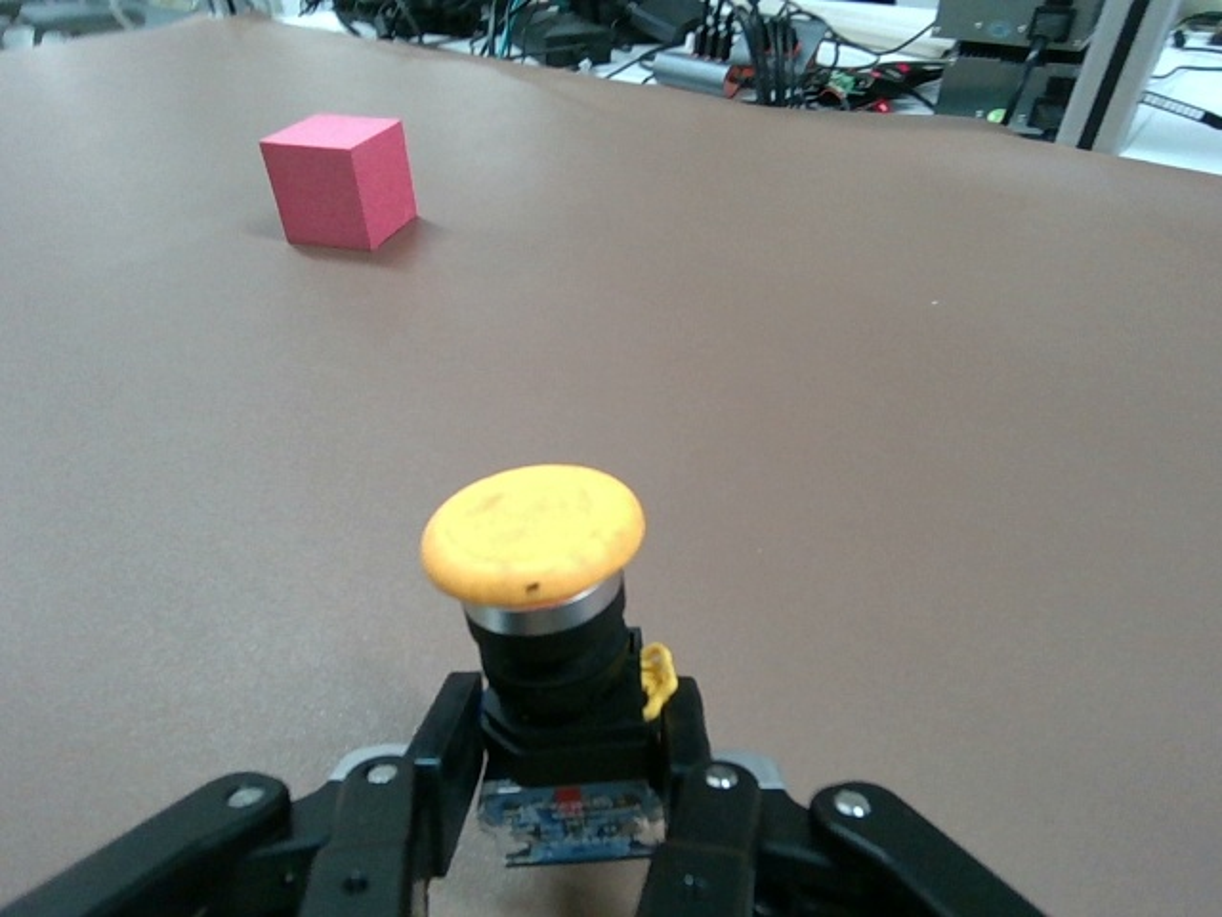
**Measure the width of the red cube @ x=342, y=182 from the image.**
8.1 centimetres

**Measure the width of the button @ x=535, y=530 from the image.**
3.8 centimetres

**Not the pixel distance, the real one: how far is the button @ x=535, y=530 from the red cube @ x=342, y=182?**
36.2 centimetres

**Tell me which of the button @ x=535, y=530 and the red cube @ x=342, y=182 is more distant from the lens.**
the red cube

